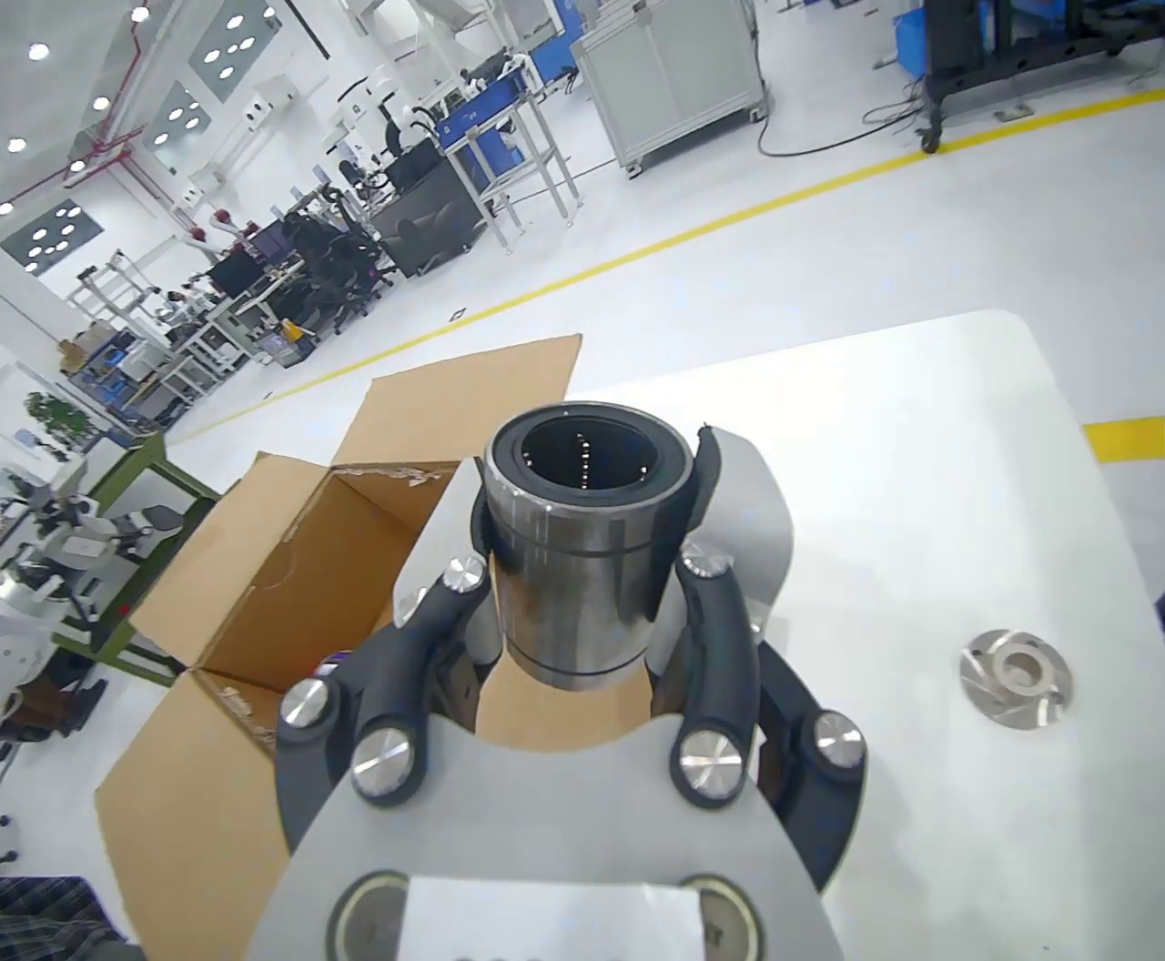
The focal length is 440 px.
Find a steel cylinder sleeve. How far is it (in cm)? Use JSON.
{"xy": [582, 554], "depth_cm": 9.5}
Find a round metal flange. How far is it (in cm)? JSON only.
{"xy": [1015, 678], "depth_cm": 21.8}
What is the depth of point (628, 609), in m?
0.107
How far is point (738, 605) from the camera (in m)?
0.074
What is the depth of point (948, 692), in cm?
24.4
